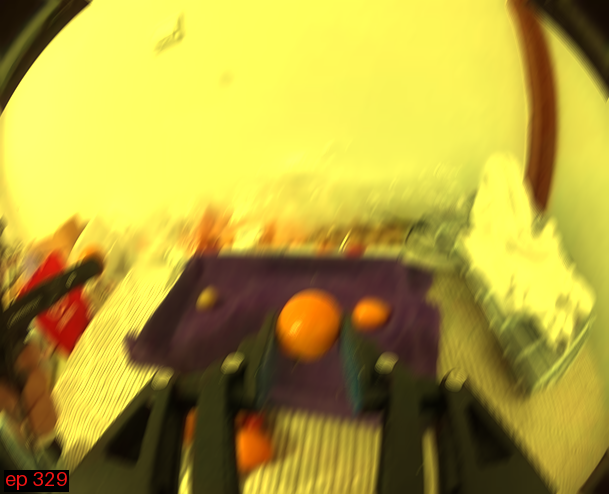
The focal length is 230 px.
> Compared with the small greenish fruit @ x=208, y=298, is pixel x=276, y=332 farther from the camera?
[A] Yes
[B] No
B
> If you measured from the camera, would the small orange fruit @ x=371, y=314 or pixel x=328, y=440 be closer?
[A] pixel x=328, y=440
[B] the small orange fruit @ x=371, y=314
A
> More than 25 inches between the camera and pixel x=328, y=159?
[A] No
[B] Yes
A
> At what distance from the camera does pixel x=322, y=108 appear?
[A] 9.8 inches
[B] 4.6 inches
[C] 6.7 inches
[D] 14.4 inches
D
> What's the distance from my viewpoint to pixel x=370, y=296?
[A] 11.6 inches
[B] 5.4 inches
A
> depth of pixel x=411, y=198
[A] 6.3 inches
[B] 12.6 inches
B
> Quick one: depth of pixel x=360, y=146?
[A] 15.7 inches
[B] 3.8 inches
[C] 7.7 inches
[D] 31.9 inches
A
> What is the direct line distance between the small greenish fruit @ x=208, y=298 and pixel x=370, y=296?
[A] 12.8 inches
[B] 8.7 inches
B
